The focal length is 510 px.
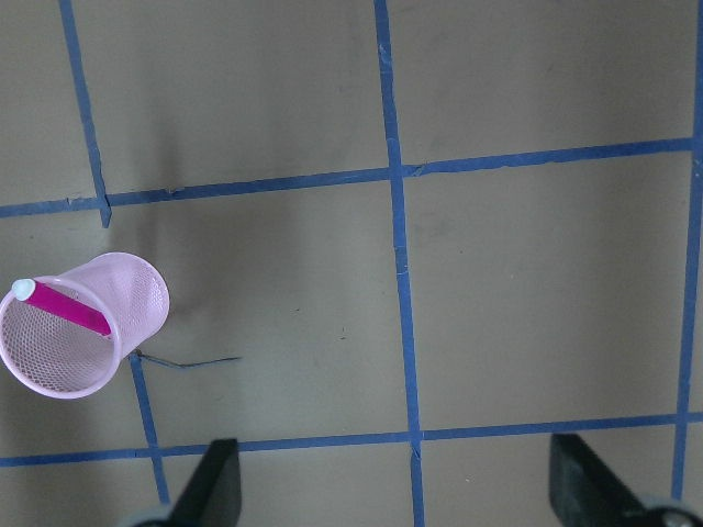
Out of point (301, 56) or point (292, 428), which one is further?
point (292, 428)

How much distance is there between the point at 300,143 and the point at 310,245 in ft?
0.28

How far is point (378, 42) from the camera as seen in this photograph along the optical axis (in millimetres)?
390

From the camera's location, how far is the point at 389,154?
1.343 ft

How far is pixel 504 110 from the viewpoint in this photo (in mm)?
398

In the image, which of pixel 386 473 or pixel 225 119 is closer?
pixel 225 119

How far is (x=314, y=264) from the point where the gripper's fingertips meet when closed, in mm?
283

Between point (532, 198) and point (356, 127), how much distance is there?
15.2 centimetres

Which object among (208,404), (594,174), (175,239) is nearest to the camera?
(594,174)

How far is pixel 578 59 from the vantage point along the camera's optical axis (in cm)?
38.6

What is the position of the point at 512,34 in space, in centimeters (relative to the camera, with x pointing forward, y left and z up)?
(38.4, -11.9, 17.3)

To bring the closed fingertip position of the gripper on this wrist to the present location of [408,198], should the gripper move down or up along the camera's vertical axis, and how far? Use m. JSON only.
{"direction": "up", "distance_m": 0.111}

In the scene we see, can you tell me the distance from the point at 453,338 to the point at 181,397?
0.25 meters

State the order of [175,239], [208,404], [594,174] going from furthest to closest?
[208,404] → [175,239] → [594,174]

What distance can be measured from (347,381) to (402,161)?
0.20 meters

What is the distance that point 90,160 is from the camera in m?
0.42

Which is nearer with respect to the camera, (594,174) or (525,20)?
(525,20)

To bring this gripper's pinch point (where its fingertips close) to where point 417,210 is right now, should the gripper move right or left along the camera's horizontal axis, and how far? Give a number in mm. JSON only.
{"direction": "right", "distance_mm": 41}

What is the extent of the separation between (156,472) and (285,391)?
155 millimetres

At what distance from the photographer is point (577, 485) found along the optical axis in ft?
0.42

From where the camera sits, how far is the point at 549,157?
0.41 meters

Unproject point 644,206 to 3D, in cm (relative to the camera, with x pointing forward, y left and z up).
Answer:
(41.0, -23.4, 4.6)

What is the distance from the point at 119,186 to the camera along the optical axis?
1.394 ft

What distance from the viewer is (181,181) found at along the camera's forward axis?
0.42 metres

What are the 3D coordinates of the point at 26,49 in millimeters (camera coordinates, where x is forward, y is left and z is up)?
(402, 259, 170)

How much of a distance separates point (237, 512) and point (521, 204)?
1.116ft

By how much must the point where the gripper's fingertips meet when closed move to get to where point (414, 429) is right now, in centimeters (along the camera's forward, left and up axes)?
(30.7, -4.4, -9.4)
